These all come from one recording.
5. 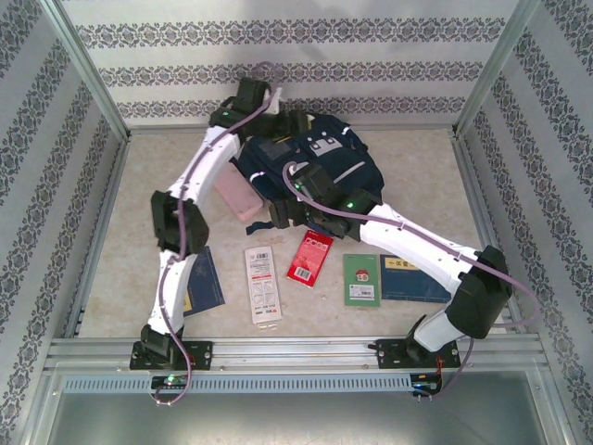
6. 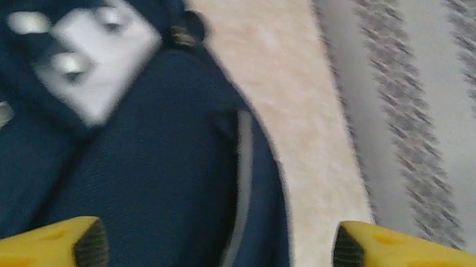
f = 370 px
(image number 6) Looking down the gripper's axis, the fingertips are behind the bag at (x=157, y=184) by 142 mm.
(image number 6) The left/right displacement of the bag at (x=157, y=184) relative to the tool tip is 45 mm to the left.
